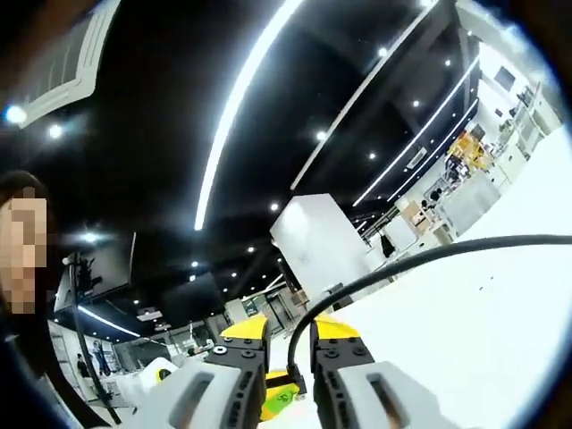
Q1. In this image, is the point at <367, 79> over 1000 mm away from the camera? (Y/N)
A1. Y.

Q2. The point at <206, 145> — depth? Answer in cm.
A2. 197.9 cm.

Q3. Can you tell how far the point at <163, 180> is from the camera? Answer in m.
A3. 1.995 m.

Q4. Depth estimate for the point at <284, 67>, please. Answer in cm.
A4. 157.8 cm.

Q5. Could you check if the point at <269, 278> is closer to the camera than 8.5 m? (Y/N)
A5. Y.

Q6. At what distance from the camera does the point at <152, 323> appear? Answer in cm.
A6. 396.9 cm.

